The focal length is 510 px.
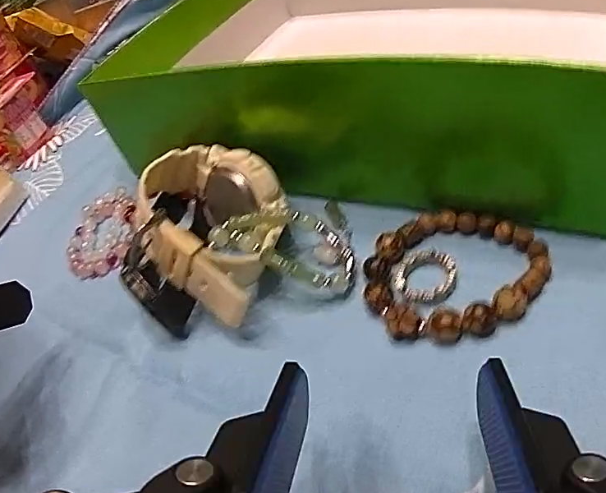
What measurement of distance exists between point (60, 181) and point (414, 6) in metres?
0.295

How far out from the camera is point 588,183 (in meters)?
0.151

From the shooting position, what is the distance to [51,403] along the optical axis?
0.209m

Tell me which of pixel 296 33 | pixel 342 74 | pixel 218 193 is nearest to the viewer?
pixel 342 74

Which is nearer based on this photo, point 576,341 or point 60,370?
point 576,341

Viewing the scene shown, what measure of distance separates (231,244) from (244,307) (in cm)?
2.9

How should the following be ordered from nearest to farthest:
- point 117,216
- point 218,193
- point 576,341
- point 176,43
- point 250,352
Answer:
point 576,341 → point 250,352 → point 218,193 → point 117,216 → point 176,43

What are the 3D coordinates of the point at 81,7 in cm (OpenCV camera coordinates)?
(-28.3, -28.4, 52.9)

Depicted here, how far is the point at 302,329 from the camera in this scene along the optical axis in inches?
7.43

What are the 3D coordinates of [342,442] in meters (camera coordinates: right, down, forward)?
(0.011, 0.062, 0.153)

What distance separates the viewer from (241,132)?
222 millimetres

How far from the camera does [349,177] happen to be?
21.1 cm

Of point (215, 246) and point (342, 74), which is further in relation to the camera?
point (215, 246)

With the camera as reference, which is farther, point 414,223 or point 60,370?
point 60,370

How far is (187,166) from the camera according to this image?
0.716ft

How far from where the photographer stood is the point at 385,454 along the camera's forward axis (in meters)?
0.145

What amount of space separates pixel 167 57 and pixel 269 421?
27.8 cm

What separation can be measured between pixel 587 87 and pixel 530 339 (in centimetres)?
8.3

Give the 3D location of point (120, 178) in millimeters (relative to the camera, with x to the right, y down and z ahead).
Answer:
(-122, -44, 317)

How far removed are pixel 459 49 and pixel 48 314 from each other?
0.284m

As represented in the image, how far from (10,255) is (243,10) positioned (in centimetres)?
24.6

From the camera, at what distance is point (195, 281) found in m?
0.186

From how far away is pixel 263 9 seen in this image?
37.3 cm
